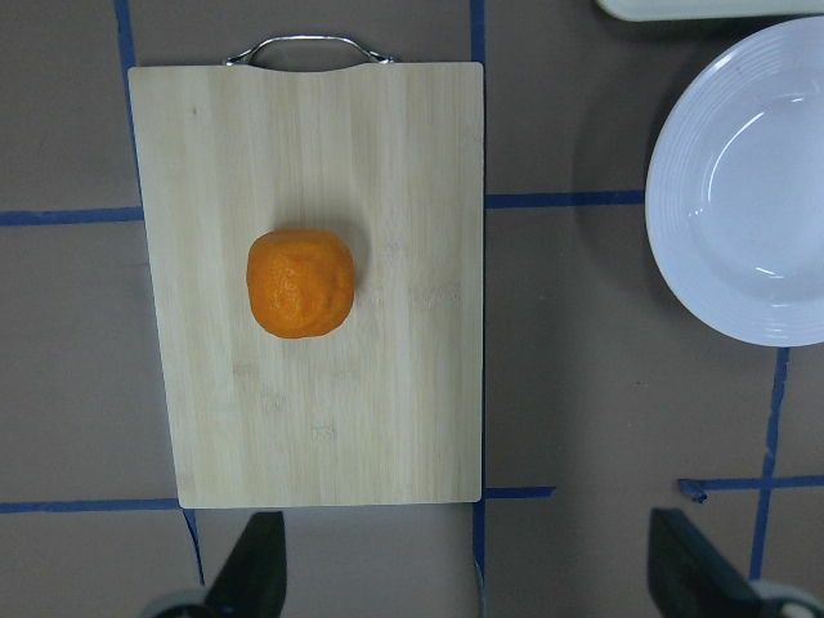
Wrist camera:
<question>Q: lateral offset of the orange at (299, 269) from the end effector's fingertips.
[A] right: 8.6 centimeters [B] left: 8.6 centimeters</question>
<answer>[B] left: 8.6 centimeters</answer>
<question>Teleop check — nudging the hand 10 centimeters forward, would it still be short of the wooden cutting board at (358, 415)?
[A] Yes [B] No</question>
<answer>[A] Yes</answer>
<question>How far forward, along the gripper's axis, is the orange at (299, 269) from the tips of the jaws?
[A] 66.3 centimeters [B] 38.0 centimeters [C] 21.7 centimeters</question>
<answer>[C] 21.7 centimeters</answer>
<question>Which way is the wooden cutting board at (358, 415) from the fingertips, left or right, and how far?
[A] left: 5.9 centimeters [B] right: 5.9 centimeters</question>
<answer>[A] left: 5.9 centimeters</answer>
